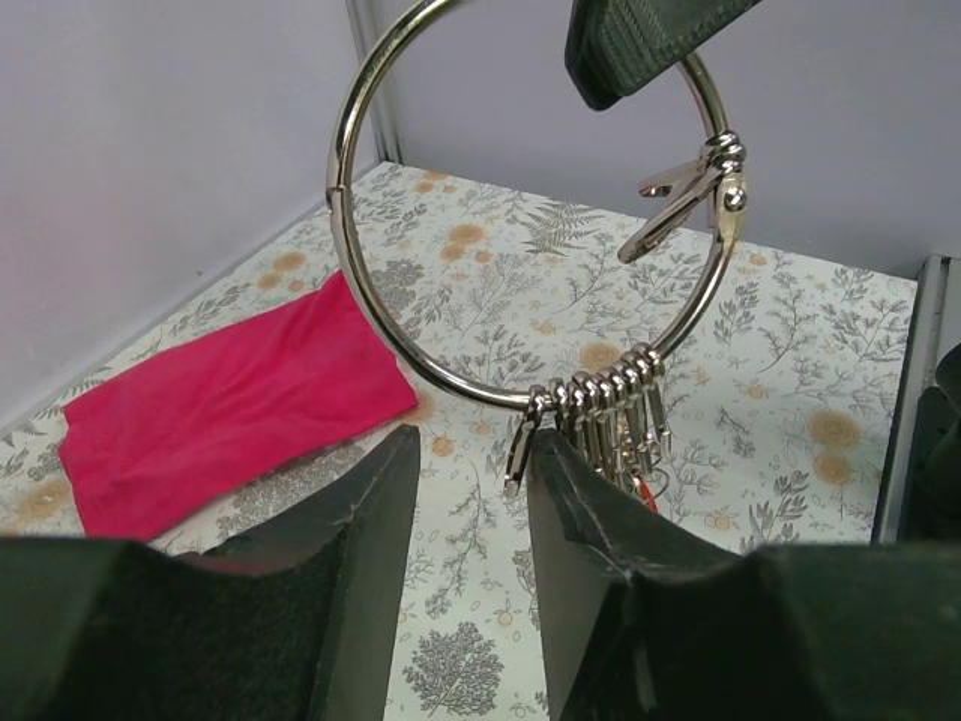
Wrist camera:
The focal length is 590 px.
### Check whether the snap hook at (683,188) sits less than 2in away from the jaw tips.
no

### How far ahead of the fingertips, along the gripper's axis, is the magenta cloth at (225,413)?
0.221m

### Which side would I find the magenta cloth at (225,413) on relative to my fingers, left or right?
left

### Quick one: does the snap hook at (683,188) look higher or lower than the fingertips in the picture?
higher

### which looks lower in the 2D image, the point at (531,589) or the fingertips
the point at (531,589)

